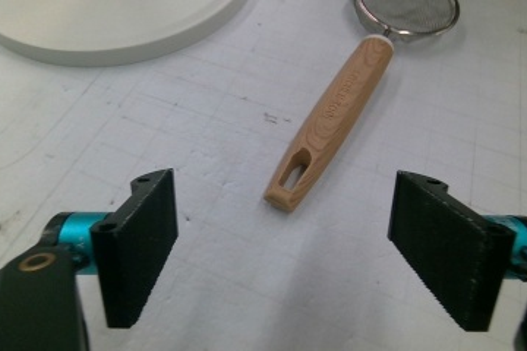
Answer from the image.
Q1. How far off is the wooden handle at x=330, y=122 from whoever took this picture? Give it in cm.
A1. roughly 16.3cm

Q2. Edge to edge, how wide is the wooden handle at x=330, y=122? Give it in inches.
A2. roughly 0.9in

